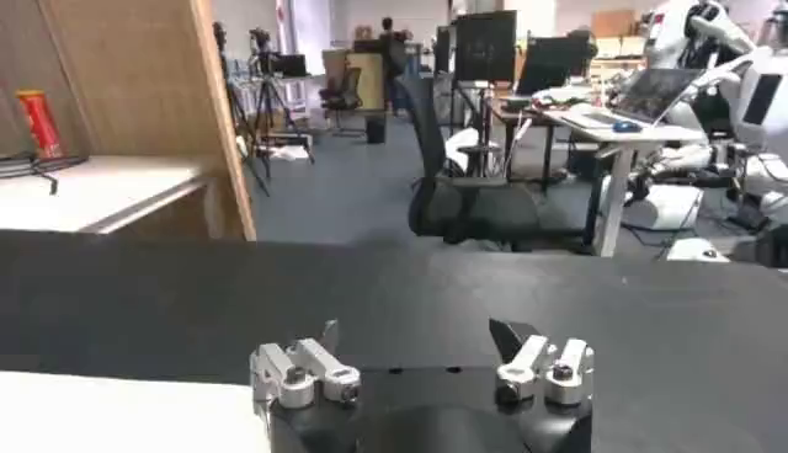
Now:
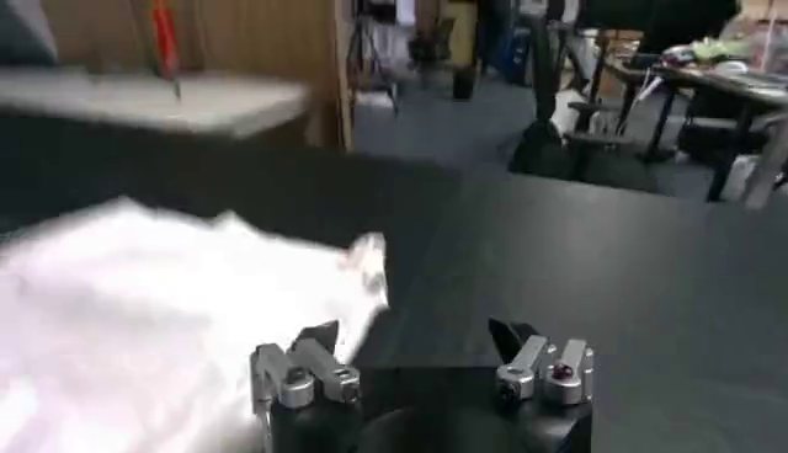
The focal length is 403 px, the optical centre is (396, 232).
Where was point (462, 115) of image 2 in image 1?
[376, 158]
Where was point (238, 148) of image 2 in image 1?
[108, 252]
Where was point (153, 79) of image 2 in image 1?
[28, 178]
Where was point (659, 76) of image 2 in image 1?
[529, 118]
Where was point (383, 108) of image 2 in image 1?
[299, 160]
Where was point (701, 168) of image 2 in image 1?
[588, 186]
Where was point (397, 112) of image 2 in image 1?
[313, 162]
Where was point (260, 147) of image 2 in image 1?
[131, 248]
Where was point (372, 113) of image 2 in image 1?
[288, 167]
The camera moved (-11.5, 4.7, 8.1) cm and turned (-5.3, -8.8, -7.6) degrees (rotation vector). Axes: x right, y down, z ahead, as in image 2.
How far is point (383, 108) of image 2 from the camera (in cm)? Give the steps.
Same point in image 1: (299, 160)
Lens distortion: small
With the camera's turn undone = (299, 160) rotated by (5.3, 8.8, 7.6) degrees = (374, 115)
Disparity in x = 374 − 383 = -9 px, too small to triangulate
Depth ≈ 452.6 cm
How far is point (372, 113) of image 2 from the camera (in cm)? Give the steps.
Same point in image 1: (288, 167)
Lens distortion: small
With the camera's turn undone = (288, 167) rotated by (5.3, 8.8, 7.6) degrees = (362, 121)
Disparity in x = 362 − 372 = -10 px
Pixels from centre = 362 − 396 = -34 px
Depth = (focal length × move right − pixels from centre × move ahead) ÷ disparity = (403 × (-11.5) − (-34) × 8.1) ÷ (-10) = (-4634.5 − (-275.4)) ÷ (-10) = -4359.1 ÷ (-10) = 435.9 cm
